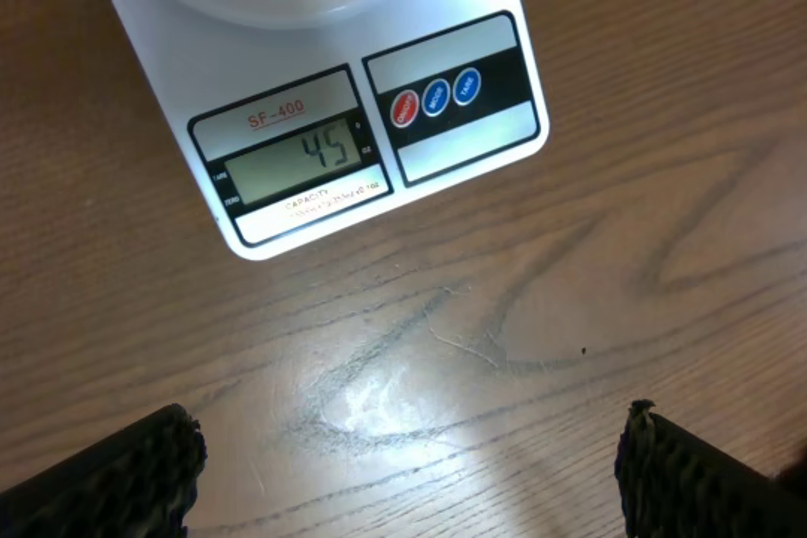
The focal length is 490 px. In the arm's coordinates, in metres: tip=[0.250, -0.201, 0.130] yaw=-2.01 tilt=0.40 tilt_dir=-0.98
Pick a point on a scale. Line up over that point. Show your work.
Scale: pixel (456, 142)
Where the gripper would land: (349, 308)
Offset right in the image: about 0.045 m
Offset up in the image: about 0.075 m
Image right, in the arm's axes = (cos(yaw), sin(yaw)) = (cos(-2.01), sin(-2.01)) = (-0.425, -0.905)
Image up, in the arm's axes = (-sin(yaw), cos(yaw)) = (0.905, -0.425)
Move = offset right * image right + offset up * image up = 0.045 * (-0.425, -0.905) + 0.075 * (0.905, -0.425) = (0.049, -0.073) m
New position = tip + move = (0.250, -0.201) + (0.049, -0.073) = (0.299, -0.274) m
Length of the move = sqrt(0.049^2 + (-0.073)^2) = 0.088 m
Already lined up (within 0.02 m)? 0.088 >= 0.02, so no
